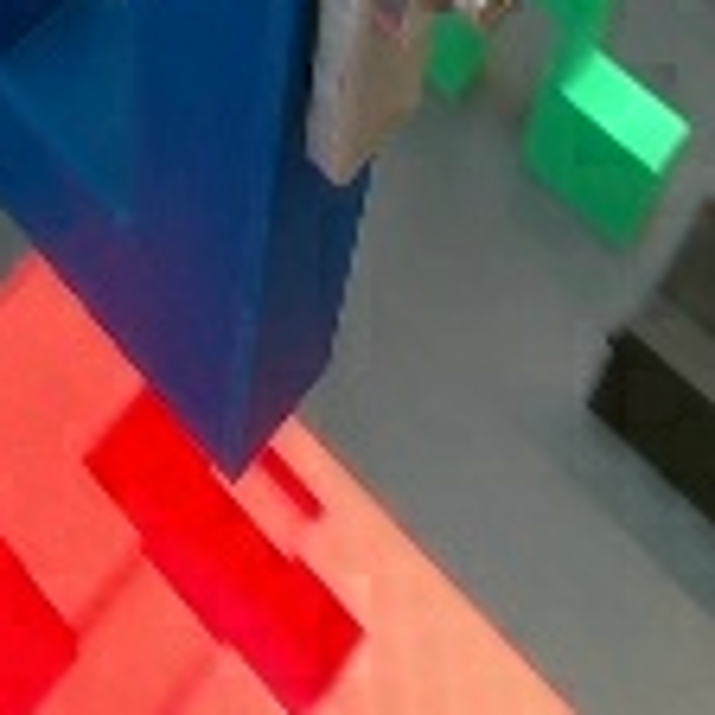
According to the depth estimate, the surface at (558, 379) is 46.5 centimeters from the camera.
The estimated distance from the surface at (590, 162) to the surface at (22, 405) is 27.5 centimeters.
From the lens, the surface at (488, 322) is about 47.2 centimeters away.
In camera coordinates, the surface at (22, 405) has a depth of 35.8 centimeters.
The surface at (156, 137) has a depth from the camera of 15.8 centimeters.
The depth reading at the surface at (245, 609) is 35.1 centimeters.
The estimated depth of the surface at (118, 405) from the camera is 36.5 centimeters.
